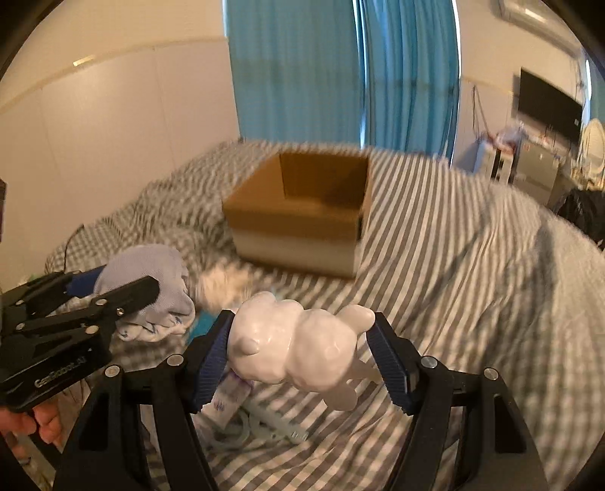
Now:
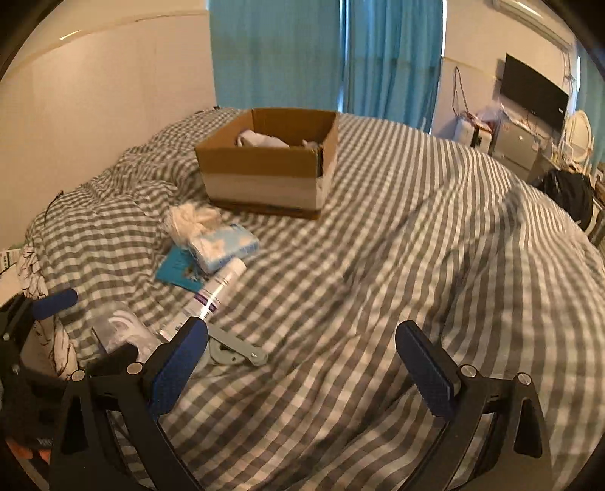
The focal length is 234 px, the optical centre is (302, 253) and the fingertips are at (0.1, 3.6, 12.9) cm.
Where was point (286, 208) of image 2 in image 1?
[321, 269]
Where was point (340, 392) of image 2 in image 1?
[372, 463]
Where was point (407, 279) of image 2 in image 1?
[442, 351]
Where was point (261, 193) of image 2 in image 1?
[294, 253]
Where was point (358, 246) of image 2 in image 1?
[395, 314]
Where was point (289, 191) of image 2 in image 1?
[325, 253]
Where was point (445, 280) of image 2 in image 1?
[477, 349]
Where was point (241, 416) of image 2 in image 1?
[279, 482]
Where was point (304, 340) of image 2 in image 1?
[344, 422]
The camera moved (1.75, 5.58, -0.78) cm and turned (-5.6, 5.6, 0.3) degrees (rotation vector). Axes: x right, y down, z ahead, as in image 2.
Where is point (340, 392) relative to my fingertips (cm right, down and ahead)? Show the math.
In image 1: (372, 463)
Lens distortion: too large to triangulate
Depth by eye ≈ 16.8 cm
Right of the camera ≈ 3.2 cm
Down from the camera ≈ 11.6 cm
From the fingertips = (right, down, depth) - fingertips = (3.2, 11.6, 16.8) - (0.1, 3.6, 12.9) = (3.1, 8.0, 3.9) cm
Is that point where the fingertips would close? no
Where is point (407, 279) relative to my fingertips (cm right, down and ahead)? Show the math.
In image 1: (442, 351)
Lens distortion: too large to triangulate
Depth by eye ≈ 23.0 cm
Right of the camera ≈ 11.2 cm
Down from the camera ≈ 2.8 cm
From the fingertips = (right, down, depth) - fingertips = (11.2, 2.8, 23.0) - (0.1, 3.6, 12.9) = (11.1, -0.8, 10.1) cm
Is that point where the fingertips would close? no
